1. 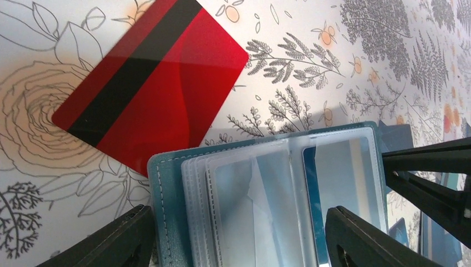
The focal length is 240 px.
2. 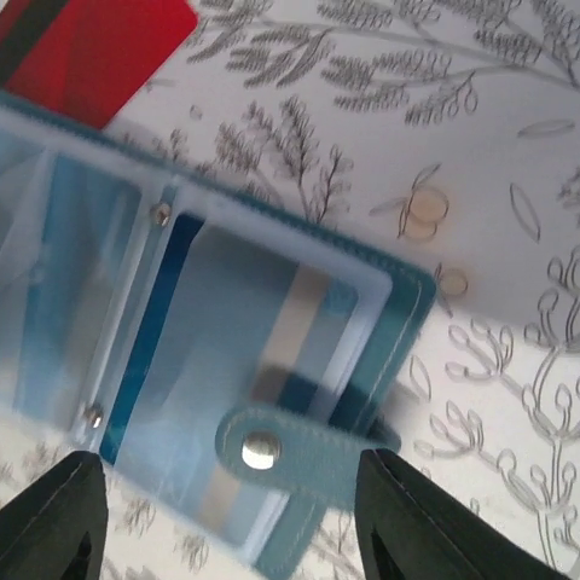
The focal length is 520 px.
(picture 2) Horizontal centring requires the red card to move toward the right.
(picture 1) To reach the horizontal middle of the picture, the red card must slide right.
